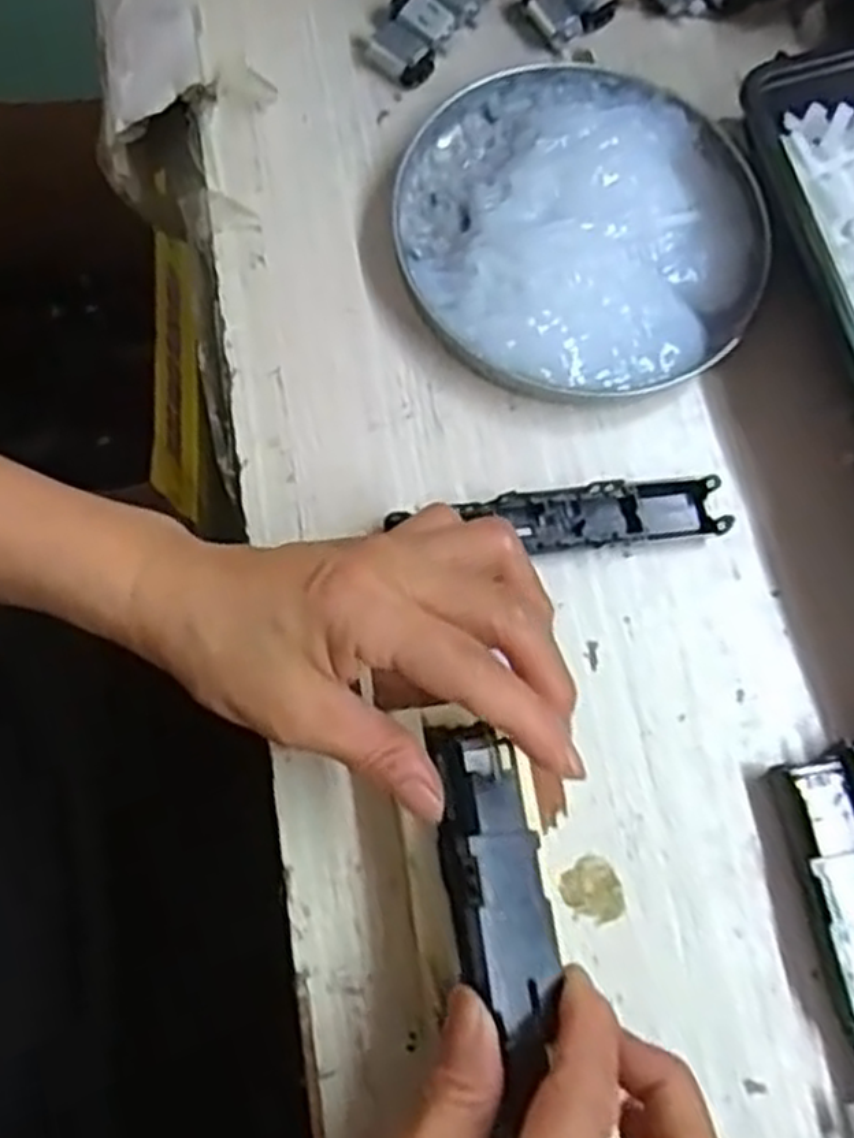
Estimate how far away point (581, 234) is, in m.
0.382
